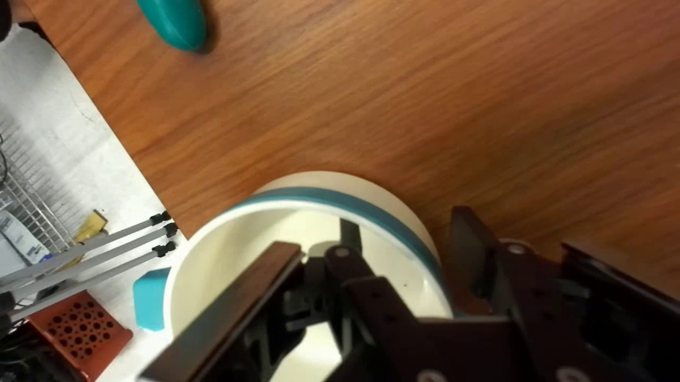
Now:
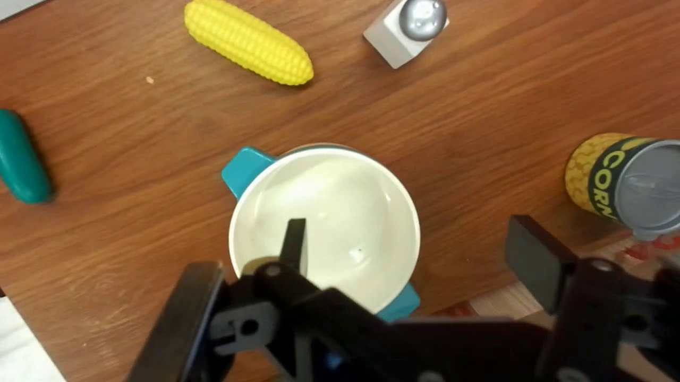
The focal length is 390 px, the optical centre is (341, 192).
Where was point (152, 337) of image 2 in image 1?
on the gripper
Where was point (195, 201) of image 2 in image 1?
[427, 36]
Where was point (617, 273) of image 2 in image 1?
on the gripper
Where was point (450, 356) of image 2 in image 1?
on the gripper
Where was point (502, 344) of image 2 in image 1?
on the gripper
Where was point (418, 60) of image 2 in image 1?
out of view
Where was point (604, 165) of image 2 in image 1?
out of view
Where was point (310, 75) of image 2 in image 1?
out of view
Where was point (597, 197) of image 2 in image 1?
out of view
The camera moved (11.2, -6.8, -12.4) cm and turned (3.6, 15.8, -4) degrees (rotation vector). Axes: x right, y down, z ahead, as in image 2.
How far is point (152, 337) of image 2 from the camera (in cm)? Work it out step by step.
Same point in image 1: it moves with the camera, so can't triangulate
Depth by eye ≈ 8.8 cm
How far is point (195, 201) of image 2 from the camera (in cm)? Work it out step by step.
Same point in image 1: (427, 36)
Lens distortion: small
Corrected for the turn = (427, 36) rotated by (-3.6, -15.8, 4) degrees = (327, 70)
Parallax in x = 327 − 195 = 132 px
Pixels from centre = 327 − 341 = -14 px
Depth = (focal length × move right − pixels from centre × move ahead) ÷ parallax = (390 × 11.2 − (-14) × (-12.4)) ÷ 132 = (4368 − 173.6) ÷ 132 = 4194.4 ÷ 132 = 31.8 cm
